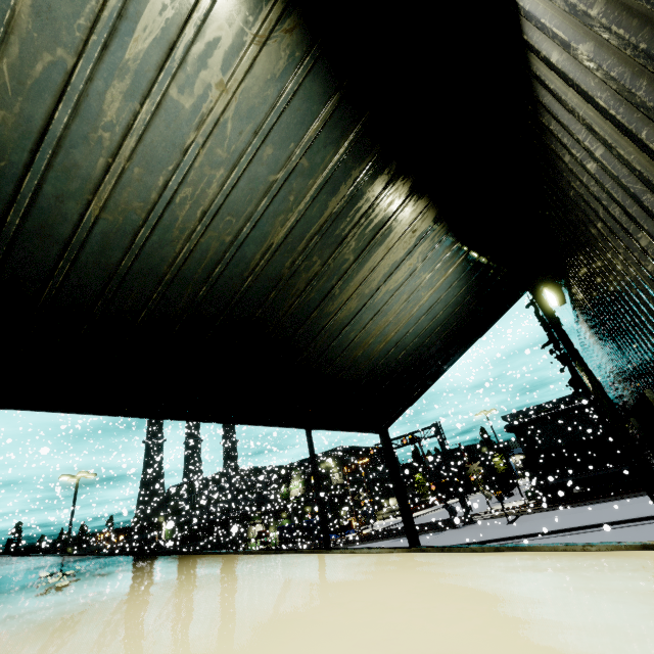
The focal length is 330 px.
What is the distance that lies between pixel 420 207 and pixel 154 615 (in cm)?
555

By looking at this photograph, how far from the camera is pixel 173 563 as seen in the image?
2717mm

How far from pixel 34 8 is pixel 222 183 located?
1.74 metres

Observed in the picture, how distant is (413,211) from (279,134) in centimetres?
258

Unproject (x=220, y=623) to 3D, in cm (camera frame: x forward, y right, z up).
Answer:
(120, -39, -109)

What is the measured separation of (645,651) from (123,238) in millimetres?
4339

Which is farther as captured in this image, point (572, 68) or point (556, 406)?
point (556, 406)

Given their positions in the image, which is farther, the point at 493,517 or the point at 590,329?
the point at 493,517

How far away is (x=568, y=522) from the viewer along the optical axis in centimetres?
1944

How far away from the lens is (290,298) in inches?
205

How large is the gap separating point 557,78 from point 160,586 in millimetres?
3375

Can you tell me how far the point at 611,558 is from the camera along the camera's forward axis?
1.31 meters

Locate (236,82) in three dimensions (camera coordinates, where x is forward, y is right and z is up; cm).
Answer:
(314, -87, 235)

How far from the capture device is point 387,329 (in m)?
7.14

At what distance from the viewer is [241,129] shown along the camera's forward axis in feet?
11.2

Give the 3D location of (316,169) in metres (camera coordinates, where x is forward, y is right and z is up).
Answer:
(4.07, -0.13, 1.97)

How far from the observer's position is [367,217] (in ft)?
16.2

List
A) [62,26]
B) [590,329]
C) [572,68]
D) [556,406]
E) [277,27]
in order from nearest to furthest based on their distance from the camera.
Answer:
[572,68]
[62,26]
[277,27]
[590,329]
[556,406]

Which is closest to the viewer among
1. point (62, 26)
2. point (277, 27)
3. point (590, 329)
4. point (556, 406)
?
point (62, 26)

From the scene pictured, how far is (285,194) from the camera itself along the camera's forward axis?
409 centimetres

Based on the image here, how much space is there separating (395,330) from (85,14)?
6403 mm

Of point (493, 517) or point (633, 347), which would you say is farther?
point (493, 517)

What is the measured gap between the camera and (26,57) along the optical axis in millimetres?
2438
